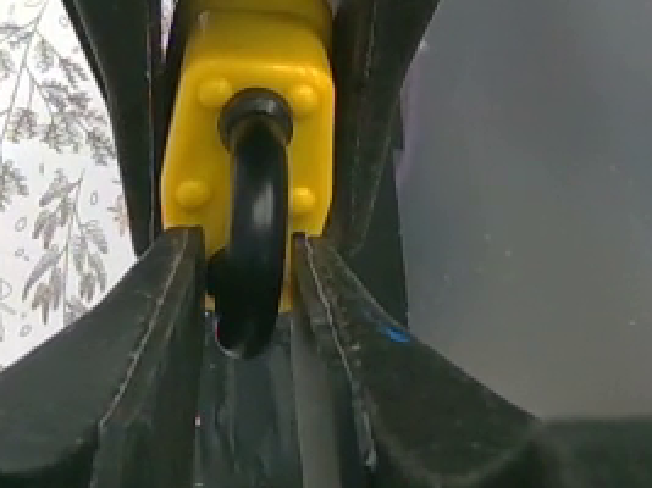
Query: Depth to the point at (155, 425), please. Measure in cm. Format: JSON
Result: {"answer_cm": 8.3}
Query: Is it the case that the point at (326, 69) is closer to the camera than the point at (648, 225)? Format: JSON
Result: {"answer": true}
Query: Could you estimate how far the point at (162, 125) is from the camera (cm)? Format: JSON
Result: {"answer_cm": 15.5}
Query: Is the point at (538, 47) at a shallower depth than the point at (372, 357)? Format: JSON
Result: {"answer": false}
